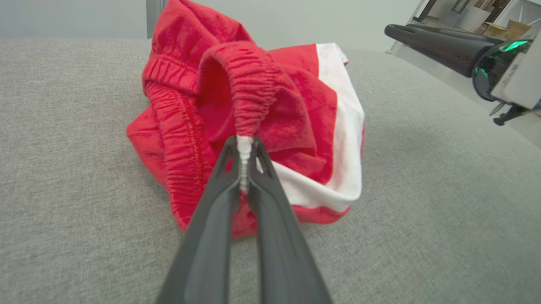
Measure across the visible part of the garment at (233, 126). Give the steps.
Actual size ~ 12.3 cm
Edge pixels: (151, 103), (360, 162)
Size in the image = sqrt((360 - 151)**2 + (162 - 103)**2) = 217 px
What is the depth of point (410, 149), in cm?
24.3
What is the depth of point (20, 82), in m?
0.19
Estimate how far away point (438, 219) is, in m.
0.18
